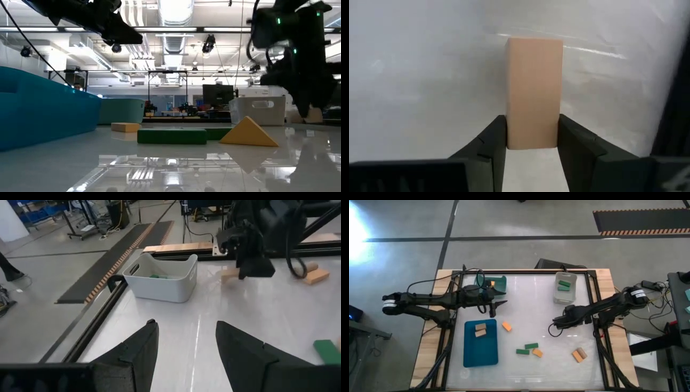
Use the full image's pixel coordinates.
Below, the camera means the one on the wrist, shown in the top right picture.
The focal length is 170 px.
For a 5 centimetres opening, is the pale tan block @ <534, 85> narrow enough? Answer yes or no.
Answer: yes
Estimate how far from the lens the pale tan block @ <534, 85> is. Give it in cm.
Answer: That's 9.0 centimetres.
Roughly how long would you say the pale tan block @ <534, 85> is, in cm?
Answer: close to 5.8 centimetres
